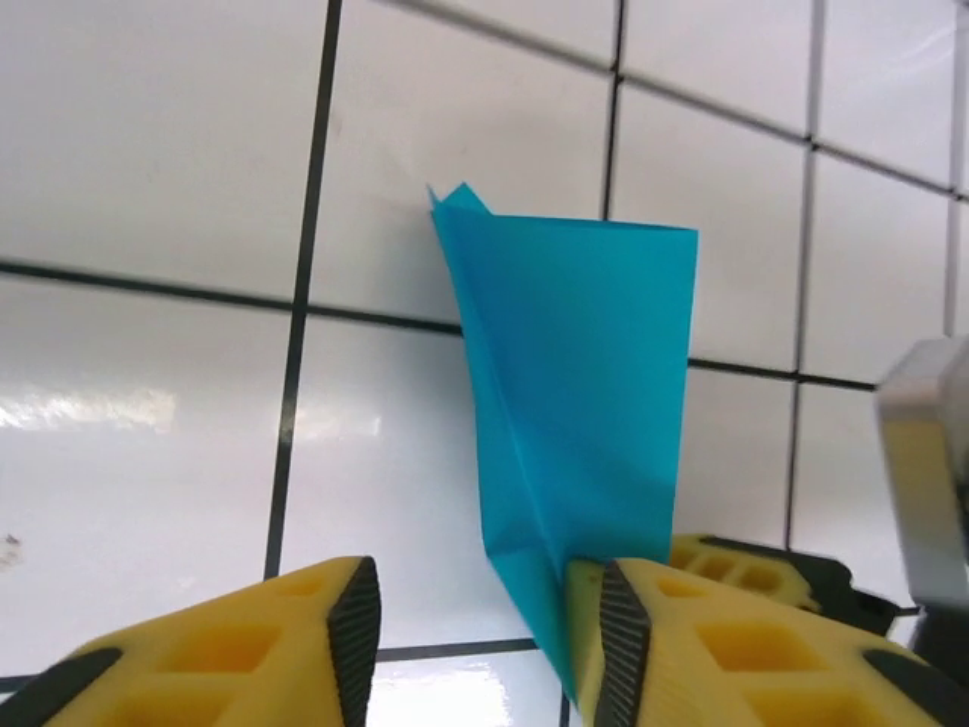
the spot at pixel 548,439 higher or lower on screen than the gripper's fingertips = higher
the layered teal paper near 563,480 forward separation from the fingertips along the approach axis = 60 millimetres
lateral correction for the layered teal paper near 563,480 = right 20 millimetres
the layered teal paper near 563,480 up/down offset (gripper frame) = down 25 millimetres
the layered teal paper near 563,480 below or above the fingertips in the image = above
